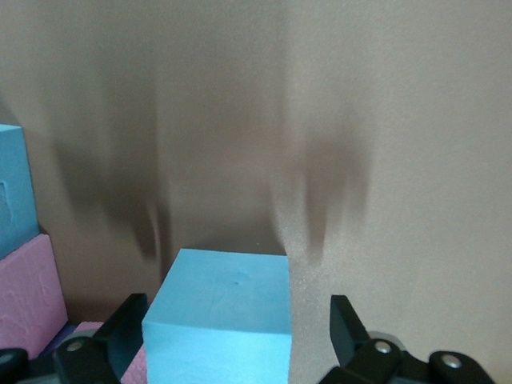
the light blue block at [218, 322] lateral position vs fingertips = Left 0.5 centimeters.
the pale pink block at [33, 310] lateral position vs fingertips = Left 11.1 centimeters.
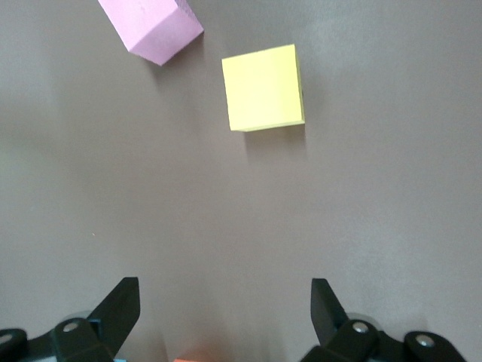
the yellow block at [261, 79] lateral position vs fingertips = Right 2.5 centimeters.
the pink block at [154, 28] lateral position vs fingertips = Left 7.0 centimeters.
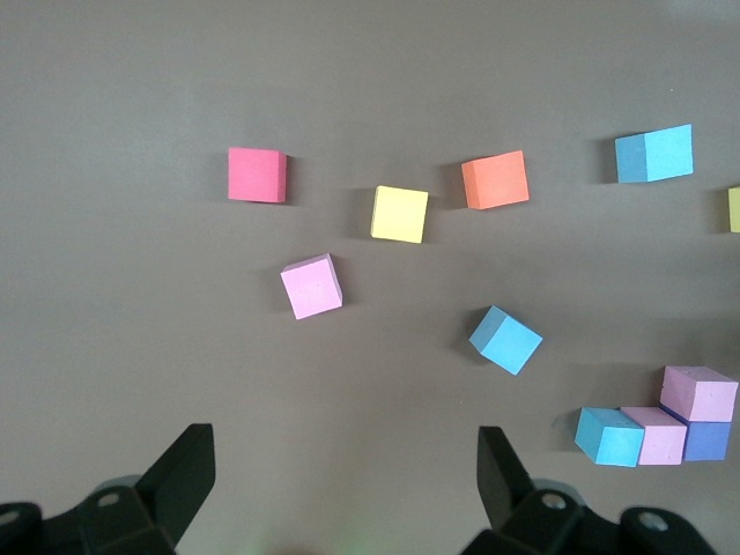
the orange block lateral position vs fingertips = Right 15.6 centimeters.
